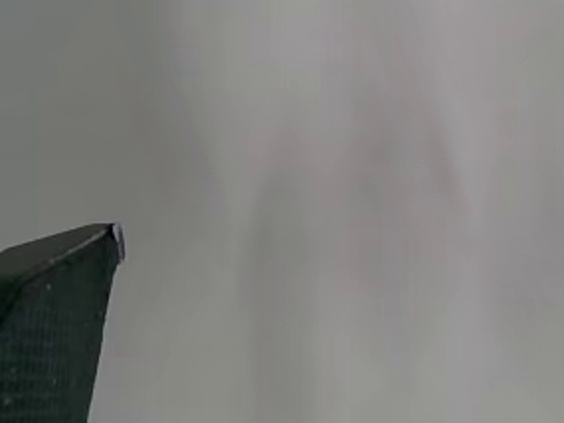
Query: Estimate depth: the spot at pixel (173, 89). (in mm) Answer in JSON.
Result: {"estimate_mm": 168}
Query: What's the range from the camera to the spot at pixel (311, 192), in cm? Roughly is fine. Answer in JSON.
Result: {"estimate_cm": 17}
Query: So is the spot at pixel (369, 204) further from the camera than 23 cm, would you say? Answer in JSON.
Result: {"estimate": false}
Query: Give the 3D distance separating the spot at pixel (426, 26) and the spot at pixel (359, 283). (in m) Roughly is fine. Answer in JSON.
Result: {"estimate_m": 0.07}
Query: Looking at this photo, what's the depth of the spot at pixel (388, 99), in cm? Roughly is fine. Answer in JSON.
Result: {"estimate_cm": 18}
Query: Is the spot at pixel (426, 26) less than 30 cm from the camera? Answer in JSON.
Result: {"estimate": true}
